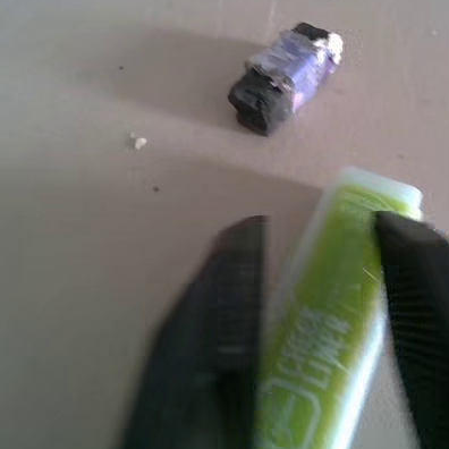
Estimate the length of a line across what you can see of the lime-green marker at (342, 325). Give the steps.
Physical size: about 2.2 cm
Edges: (283, 308), (382, 338)
Apparent size = sqrt((382 - 283)^2 + (338 - 308)^2) = 103 px
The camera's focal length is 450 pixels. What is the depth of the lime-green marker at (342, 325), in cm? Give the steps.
Distance = focal length * physical size / apparent size = 450 * 2.2 / 103 = 9.6 cm
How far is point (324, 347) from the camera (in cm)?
9.1
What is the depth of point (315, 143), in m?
0.140
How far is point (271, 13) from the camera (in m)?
0.175
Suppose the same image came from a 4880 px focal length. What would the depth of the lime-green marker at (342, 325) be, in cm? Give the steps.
Distance = focal length * physical size / apparent size = 4880 * 2.2 / 103 = 104.2 cm
